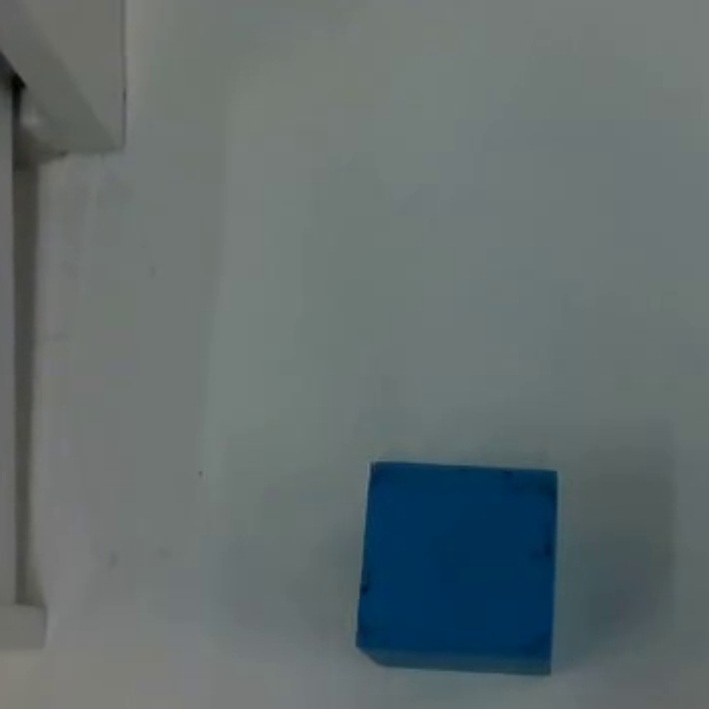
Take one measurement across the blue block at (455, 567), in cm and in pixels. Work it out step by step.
Real size ≈ 5.1 cm
Endpoints: (361, 562), (557, 573)
Size in the image = √((557 − 361)² + (573 − 562)²) = 196 px
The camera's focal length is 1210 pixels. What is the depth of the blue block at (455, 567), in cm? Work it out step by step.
Depth = focal length × real size ÷ size in the image = 1210 × 5.1 ÷ 196 = 31.5 cm
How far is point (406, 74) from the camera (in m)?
0.410
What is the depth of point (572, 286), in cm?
38.6
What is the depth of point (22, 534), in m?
0.376
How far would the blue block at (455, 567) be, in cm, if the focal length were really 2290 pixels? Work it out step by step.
Depth = focal length × real size ÷ size in the image = 2290 × 5.1 ÷ 196 = 59.6 cm
